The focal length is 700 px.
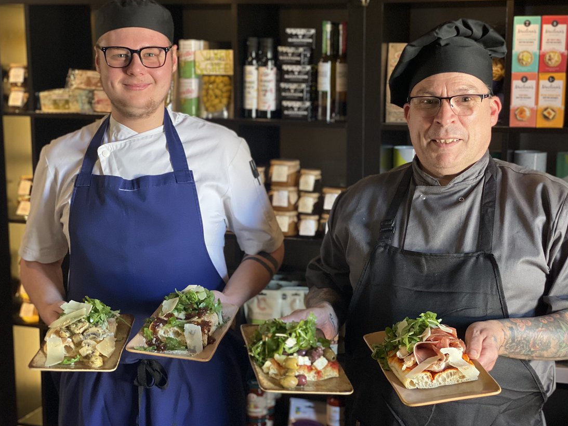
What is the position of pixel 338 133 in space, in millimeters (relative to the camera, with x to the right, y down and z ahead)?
(248, -363, 3165)

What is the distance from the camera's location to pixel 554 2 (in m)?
2.72

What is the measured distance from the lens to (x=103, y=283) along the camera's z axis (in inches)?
79.5

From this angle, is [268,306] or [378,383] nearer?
[378,383]

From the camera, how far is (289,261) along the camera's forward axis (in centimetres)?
325

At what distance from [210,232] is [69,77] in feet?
4.54

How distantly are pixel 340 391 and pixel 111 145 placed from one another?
1028mm

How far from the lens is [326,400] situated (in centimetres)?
292

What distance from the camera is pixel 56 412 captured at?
3.28 metres

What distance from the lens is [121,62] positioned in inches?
79.2

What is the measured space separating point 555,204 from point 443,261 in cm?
29

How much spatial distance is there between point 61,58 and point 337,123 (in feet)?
4.54

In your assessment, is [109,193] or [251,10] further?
[251,10]

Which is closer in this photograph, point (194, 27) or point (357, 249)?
point (357, 249)

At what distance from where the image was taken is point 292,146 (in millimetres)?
3213

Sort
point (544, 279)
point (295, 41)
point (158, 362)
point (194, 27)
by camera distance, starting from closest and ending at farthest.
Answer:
point (544, 279), point (158, 362), point (295, 41), point (194, 27)

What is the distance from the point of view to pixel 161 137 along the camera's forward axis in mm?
2102

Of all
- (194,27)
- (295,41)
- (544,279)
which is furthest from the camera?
(194,27)

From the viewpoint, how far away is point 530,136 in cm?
286

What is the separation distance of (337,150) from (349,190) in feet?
4.02

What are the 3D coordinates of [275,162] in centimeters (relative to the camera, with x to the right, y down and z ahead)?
(-3, -21, 285)

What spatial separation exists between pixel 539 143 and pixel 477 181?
1.28 m

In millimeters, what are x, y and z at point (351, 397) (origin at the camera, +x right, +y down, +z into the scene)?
(186, 506, 1919)
